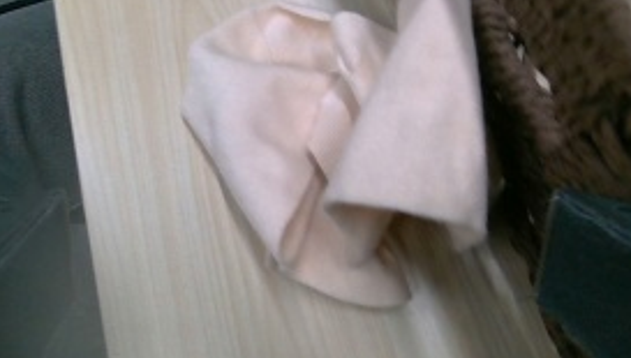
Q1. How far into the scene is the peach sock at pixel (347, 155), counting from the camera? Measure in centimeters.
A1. That's 14.3 cm.

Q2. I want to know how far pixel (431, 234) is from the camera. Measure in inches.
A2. 7.6 in or so.

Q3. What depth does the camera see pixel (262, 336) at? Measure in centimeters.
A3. Looks like 18.8 cm.

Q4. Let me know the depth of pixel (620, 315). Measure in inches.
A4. The camera is 3.2 in from pixel (620, 315).

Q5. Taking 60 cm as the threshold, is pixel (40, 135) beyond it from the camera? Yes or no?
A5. No

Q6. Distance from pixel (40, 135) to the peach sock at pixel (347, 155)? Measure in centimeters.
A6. That's roughly 26.3 cm.

